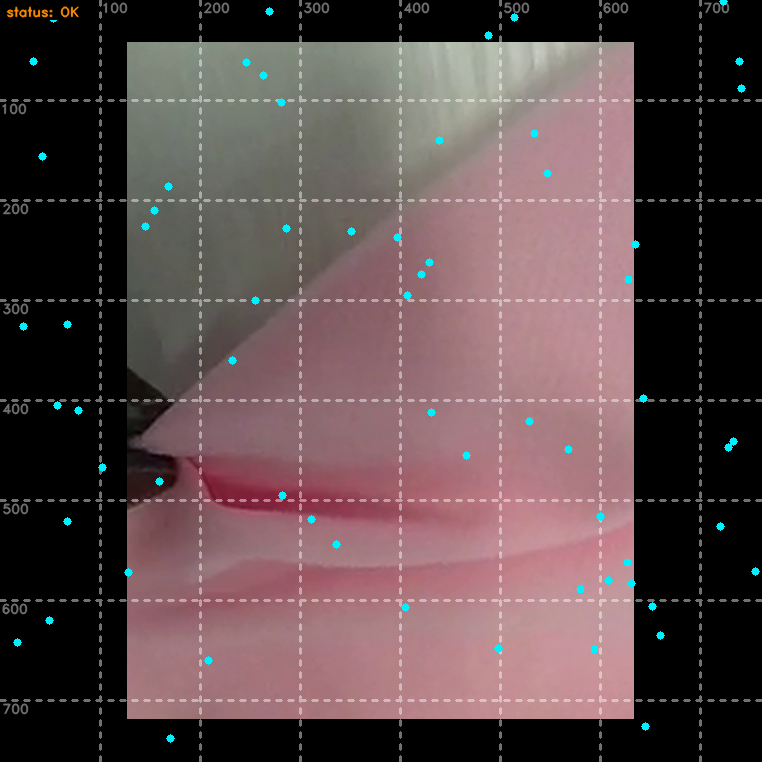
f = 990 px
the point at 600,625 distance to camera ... 15.7cm
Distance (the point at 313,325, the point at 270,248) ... 1.3cm
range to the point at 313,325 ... 14.2cm
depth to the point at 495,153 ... 13.6cm
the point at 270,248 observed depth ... 14.4cm
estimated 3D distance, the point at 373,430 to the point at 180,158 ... 4.7cm
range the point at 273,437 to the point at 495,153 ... 5.0cm
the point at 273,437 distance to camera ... 14.4cm
